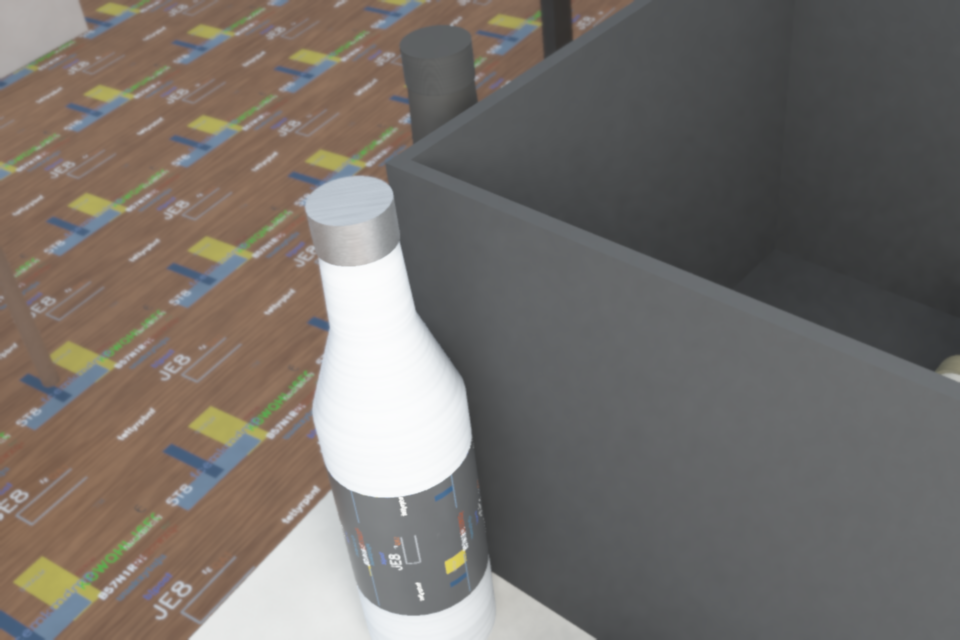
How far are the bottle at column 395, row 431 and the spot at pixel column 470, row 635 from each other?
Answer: 13.3 cm.
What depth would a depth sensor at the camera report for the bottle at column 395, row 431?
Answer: 42.7 cm.
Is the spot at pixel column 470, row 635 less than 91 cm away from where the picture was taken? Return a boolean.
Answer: True
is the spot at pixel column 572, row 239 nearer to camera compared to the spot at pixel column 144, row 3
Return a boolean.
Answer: True
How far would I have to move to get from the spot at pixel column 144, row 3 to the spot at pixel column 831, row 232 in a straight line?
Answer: 266.7 cm.
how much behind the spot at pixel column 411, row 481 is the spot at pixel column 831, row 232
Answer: 24.5 cm.
